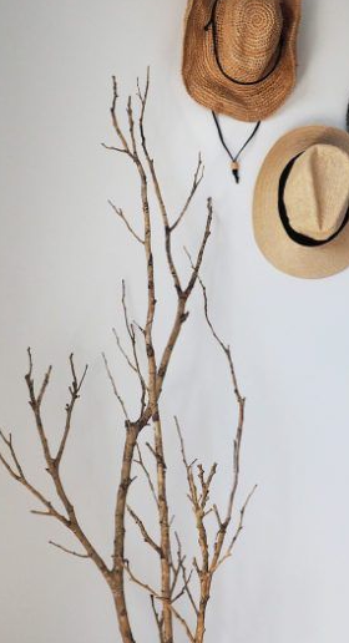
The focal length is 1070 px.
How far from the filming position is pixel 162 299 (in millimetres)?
2712

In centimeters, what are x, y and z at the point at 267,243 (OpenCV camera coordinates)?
(24, -20, 274)

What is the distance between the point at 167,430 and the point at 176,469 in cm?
10

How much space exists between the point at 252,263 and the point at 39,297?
21.7 inches

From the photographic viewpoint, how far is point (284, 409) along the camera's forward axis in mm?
2755

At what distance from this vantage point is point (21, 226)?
8.81ft

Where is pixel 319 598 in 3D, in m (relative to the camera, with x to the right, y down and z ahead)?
(0.38, 0.72, 2.74)

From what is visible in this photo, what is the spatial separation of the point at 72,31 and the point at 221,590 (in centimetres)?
146

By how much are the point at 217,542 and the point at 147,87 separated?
1133mm

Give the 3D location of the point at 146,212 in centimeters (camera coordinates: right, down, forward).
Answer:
(-6, -25, 250)

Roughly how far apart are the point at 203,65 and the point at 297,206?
1.37 ft

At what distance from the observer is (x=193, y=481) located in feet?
8.74

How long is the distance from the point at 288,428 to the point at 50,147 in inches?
36.8

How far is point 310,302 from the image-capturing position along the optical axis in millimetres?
2773

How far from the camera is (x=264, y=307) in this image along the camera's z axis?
2756mm

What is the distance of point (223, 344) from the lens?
2723 millimetres

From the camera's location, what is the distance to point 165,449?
2705mm

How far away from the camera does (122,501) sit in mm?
2416
